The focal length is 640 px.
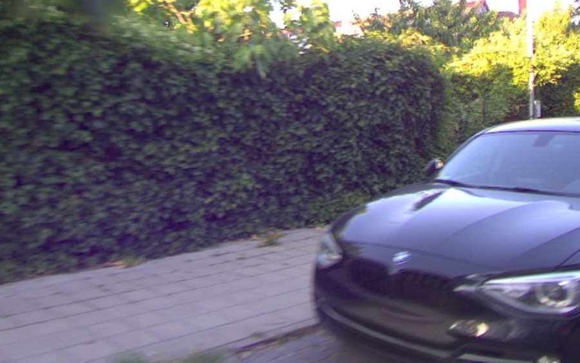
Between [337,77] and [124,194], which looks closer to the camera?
[124,194]

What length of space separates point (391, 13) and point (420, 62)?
11.8 metres

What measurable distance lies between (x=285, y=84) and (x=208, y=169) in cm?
157

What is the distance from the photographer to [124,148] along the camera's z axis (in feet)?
20.8

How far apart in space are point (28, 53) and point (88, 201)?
1.48 meters

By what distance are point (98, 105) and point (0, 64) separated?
1.03 m

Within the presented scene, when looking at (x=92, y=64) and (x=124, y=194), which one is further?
(x=124, y=194)

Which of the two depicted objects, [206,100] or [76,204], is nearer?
[76,204]

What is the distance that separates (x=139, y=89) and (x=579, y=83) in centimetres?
1199

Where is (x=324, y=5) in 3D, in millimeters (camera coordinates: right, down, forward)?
(444, -2188, 8169)

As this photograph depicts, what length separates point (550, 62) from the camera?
13.5 meters

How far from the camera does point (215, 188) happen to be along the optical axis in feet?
23.9

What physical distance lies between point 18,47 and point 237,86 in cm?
270

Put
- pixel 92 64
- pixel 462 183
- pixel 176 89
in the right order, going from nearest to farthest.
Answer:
1. pixel 462 183
2. pixel 92 64
3. pixel 176 89

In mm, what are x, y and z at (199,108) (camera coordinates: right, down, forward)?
(-1018, -786, 7039)

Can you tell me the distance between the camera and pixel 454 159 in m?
4.94

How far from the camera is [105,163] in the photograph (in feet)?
21.3

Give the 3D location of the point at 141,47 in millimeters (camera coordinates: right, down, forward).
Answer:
(-1477, -1273, 6174)

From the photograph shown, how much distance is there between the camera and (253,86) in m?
7.50

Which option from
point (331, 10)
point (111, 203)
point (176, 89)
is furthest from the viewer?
point (331, 10)

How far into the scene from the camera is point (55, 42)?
546 centimetres

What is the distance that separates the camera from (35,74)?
213 inches

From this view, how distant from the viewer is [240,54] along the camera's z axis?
23.0ft
